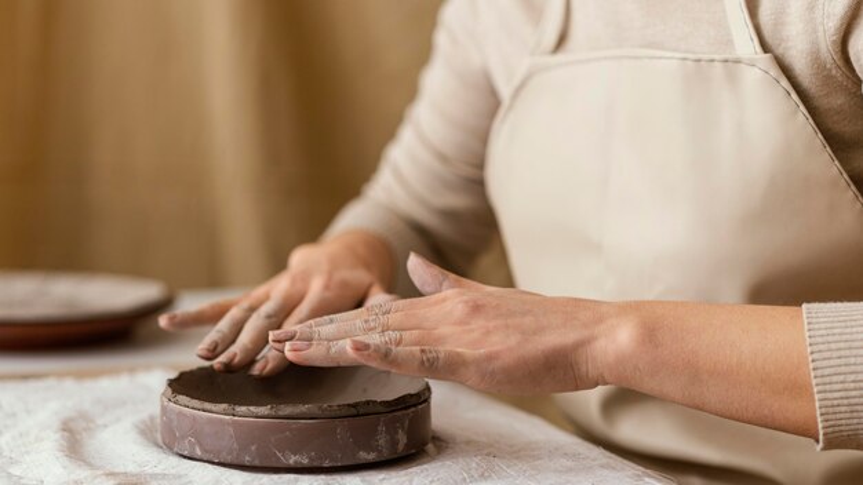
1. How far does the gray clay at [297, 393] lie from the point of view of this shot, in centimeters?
Estimated at 106.6 centimeters.
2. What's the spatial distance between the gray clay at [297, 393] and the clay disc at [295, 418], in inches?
5.3 inches or so.
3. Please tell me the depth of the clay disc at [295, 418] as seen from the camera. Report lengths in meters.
About 0.931 meters from the camera.
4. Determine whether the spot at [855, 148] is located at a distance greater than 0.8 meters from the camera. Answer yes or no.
Yes
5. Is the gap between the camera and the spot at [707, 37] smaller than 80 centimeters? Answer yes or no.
No
